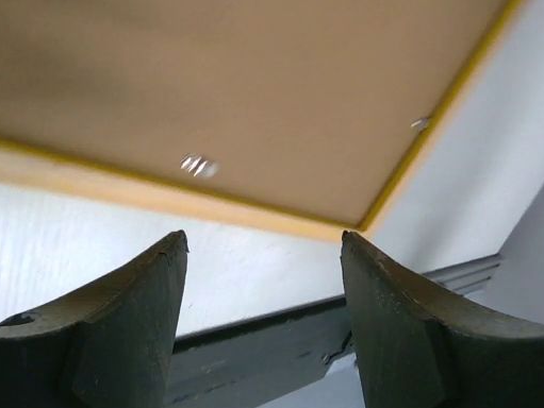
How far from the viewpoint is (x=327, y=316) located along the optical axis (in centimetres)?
43.0

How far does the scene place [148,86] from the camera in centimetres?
19.5

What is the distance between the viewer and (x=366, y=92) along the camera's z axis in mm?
284

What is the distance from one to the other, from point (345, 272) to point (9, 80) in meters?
0.15

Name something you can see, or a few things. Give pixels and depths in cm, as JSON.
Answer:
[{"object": "rail", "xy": [85, 181], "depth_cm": 20.3}]

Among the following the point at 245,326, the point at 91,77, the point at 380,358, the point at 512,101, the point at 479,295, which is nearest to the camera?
the point at 380,358

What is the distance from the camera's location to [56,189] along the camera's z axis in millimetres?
198

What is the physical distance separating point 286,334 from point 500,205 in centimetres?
35.8

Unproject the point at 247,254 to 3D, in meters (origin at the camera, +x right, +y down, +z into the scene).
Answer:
(-0.018, 0.037, 0.309)

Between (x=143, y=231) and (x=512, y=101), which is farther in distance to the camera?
(x=512, y=101)

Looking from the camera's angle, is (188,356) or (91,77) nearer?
(91,77)

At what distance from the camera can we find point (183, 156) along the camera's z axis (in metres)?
0.23

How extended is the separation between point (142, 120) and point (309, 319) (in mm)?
278

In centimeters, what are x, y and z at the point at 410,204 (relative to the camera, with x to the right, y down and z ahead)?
(13.6, 0.0, 41.2)

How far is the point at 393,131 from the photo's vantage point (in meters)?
0.33

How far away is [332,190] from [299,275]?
0.09m

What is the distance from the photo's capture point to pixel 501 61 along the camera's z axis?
0.36m

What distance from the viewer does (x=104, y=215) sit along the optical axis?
221 mm
